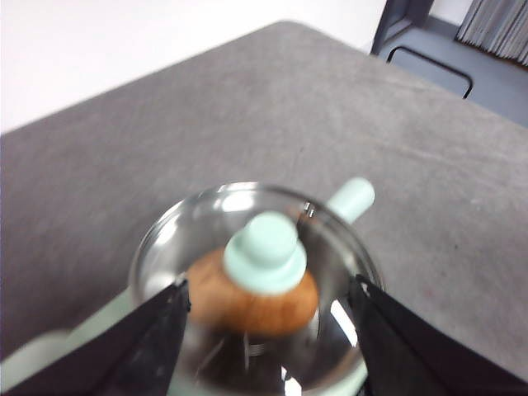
From the current fingertip position, the orange-brown potato @ <247, 308> is reached by moving 1.5 cm to the left, 7.3 cm down and 8.7 cm forward.
The depth of the knob @ <261, 251> is 20.6 cm.
Centering the tool tip on the knob @ <261, 251> calls for a sideways translation of 0.6 cm to the left.
